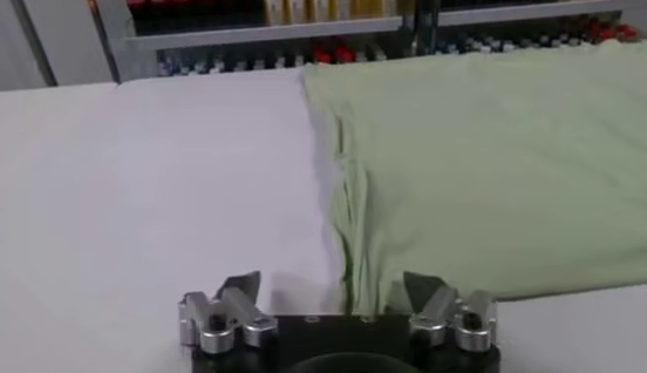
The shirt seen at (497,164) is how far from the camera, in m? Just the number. 0.365
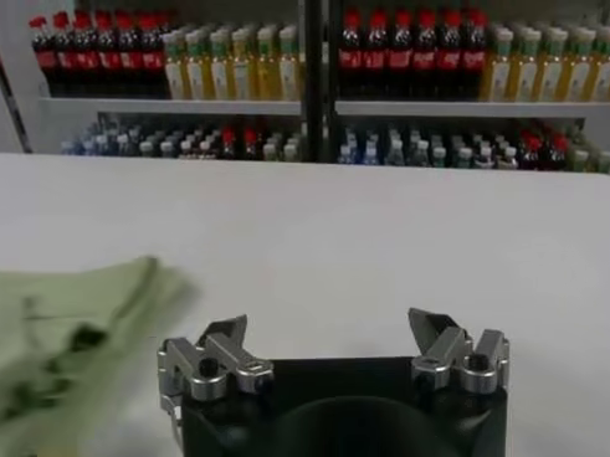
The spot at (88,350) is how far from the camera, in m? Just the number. 0.314
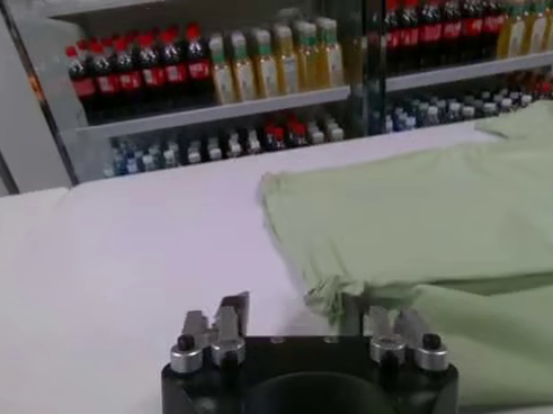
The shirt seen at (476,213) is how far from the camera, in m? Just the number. 0.362
